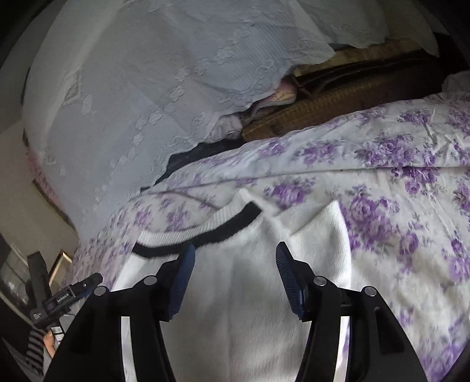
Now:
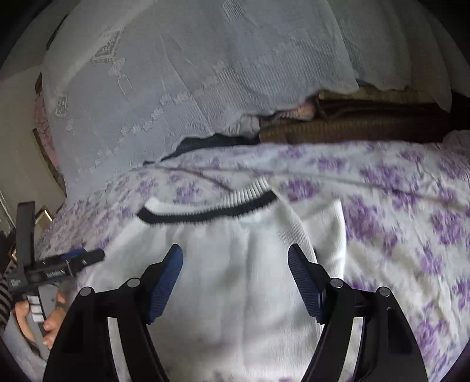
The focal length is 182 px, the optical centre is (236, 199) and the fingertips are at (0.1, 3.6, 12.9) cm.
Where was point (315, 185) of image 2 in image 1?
[305, 184]
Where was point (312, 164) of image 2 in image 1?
[297, 157]
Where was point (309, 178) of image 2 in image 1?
[296, 176]
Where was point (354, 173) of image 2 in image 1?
[350, 157]
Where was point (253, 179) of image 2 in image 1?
[236, 190]
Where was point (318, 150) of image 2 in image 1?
[304, 137]
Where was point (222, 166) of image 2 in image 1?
[204, 182]
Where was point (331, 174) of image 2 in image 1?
[322, 165]
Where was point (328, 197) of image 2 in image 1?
[322, 197]
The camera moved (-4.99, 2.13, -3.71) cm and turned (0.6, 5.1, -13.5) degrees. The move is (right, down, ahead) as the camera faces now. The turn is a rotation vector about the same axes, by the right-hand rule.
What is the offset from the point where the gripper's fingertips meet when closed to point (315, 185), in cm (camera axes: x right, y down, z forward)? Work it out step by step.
Match in image 1: (305, 184)
Lens distortion: too large to triangulate
Estimated depth ≈ 23.7 cm
Right of the camera ≈ 11.2 cm
Down from the camera ≈ -1.9 cm
From the fingertips = (right, down, depth) - fingertips = (11.2, -1.9, 23.7) - (0.1, 3.6, 12.9) = (11.1, -5.5, 10.8) cm
Between the fingers? no
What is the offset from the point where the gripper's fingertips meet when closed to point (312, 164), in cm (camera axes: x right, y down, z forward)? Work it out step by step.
Match in image 1: (297, 157)
Lens distortion: too large to triangulate
Estimated depth ≈ 25.5 cm
Right of the camera ≈ 11.6 cm
Down from the camera ≈ -5.3 cm
From the fingertips = (right, down, depth) - fingertips = (11.6, -5.3, 25.5) - (0.1, 3.6, 12.9) = (11.5, -8.9, 12.6) cm
Between the fingers? no
